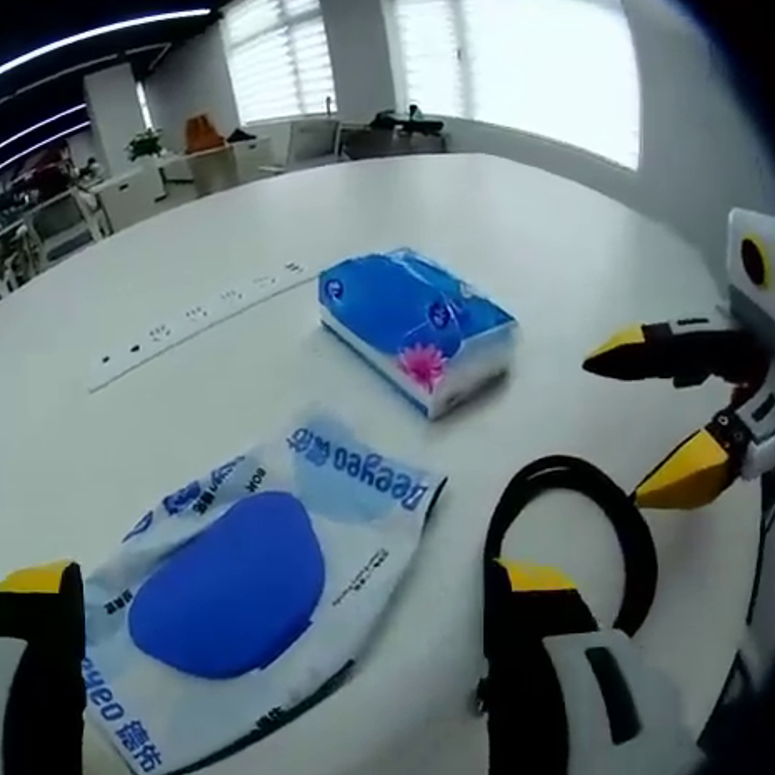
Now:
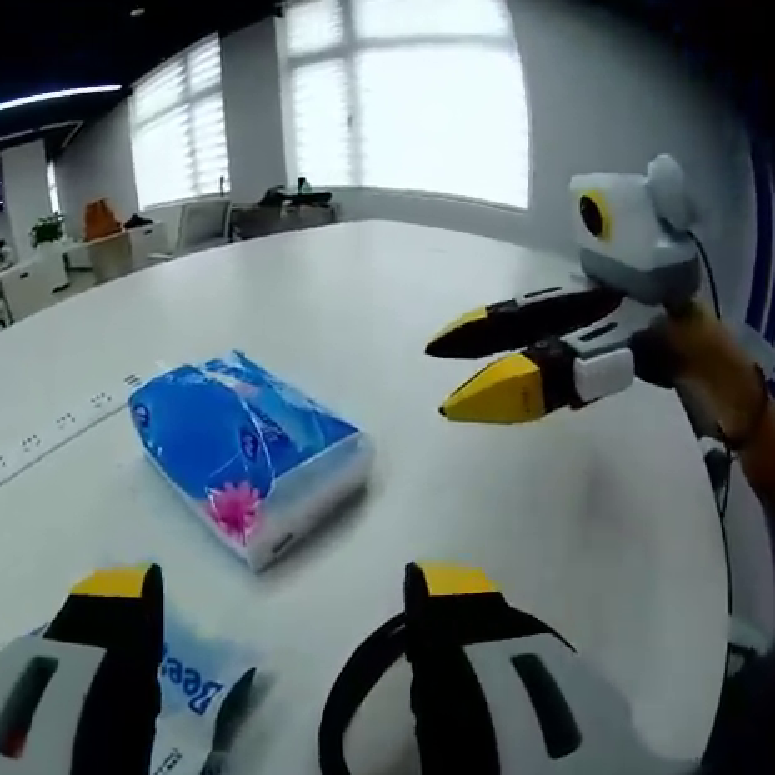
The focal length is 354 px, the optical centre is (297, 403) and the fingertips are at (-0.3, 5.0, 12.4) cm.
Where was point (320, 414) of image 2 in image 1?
[488, 301]
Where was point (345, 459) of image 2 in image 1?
[506, 339]
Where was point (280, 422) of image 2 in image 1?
[460, 302]
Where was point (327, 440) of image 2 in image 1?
[496, 321]
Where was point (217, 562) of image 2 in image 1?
[397, 410]
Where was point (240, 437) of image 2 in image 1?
[430, 309]
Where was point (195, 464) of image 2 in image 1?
[385, 329]
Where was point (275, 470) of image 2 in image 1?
[463, 334]
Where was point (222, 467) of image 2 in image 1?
[411, 331]
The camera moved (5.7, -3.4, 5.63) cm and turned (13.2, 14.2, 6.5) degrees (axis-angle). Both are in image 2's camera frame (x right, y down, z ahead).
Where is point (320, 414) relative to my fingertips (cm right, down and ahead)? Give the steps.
In image 1: (488, 301)
Lens distortion: too large to triangulate
Depth ~ 18.8 cm
Right of the camera = (x - centre x) * depth / focal length = (320 - 297) * 18.8 / 354 = 1.2 cm
Down from the camera = (y - centre y) * depth / focal length = (414 - 403) * 18.8 / 354 = 0.6 cm
From the fingertips = (right, down, depth) - fingertips = (1.2, 0.6, 18.8) - (-0.3, 5.0, 12.4) = (1.5, -4.4, 6.4) cm
If I closed now, would that point be between the fingertips? no
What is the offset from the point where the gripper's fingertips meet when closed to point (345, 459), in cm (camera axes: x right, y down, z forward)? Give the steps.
In image 1: (506, 339)
Lens distortion: too large to triangulate
Depth ~ 18.8 cm
Right of the camera = (x - centre x) * depth / focal length = (345 - 297) * 18.8 / 354 = 2.5 cm
Down from the camera = (y - centre y) * depth / focal length = (459 - 403) * 18.8 / 354 = 3.0 cm
From the fingertips = (right, down, depth) - fingertips = (2.5, 3.0, 18.8) - (-0.3, 5.0, 12.4) = (2.8, -2.0, 6.4) cm
If I closed now, would that point be between the fingertips? no
